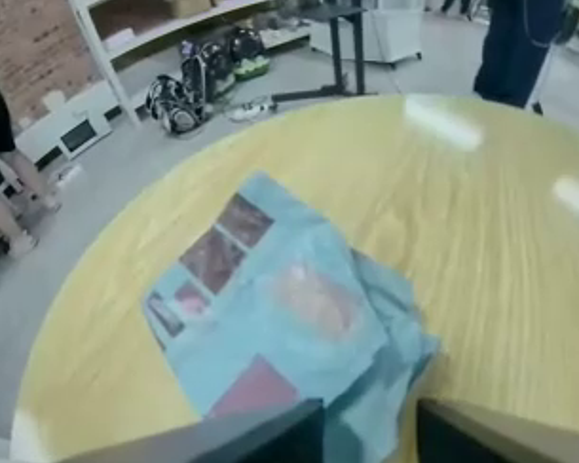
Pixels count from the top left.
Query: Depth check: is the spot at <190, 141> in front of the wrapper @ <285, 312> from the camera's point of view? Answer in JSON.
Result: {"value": false}
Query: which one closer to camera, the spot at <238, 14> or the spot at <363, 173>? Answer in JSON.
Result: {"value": "spot at <363, 173>"}
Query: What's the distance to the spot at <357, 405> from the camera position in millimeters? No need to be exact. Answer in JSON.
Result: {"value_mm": 100}
